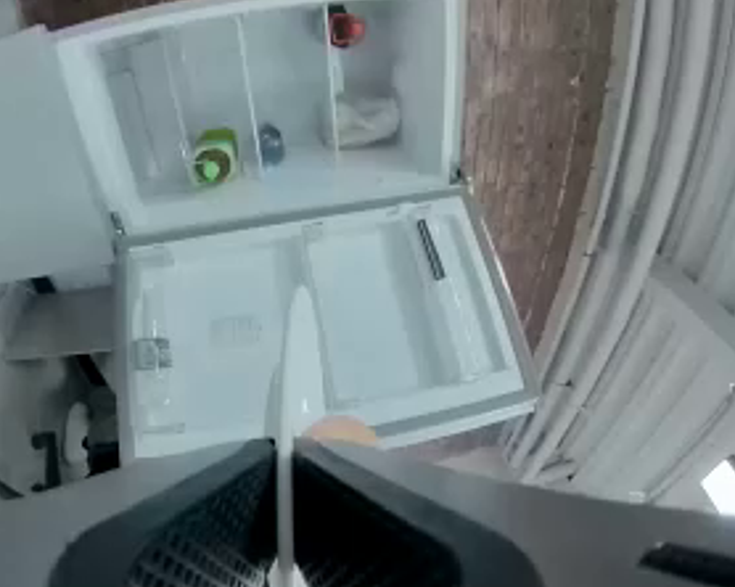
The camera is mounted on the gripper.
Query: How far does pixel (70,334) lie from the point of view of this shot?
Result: 1.12 metres
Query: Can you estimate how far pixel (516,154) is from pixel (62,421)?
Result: 2.23 metres
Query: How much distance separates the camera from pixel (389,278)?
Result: 0.80 metres
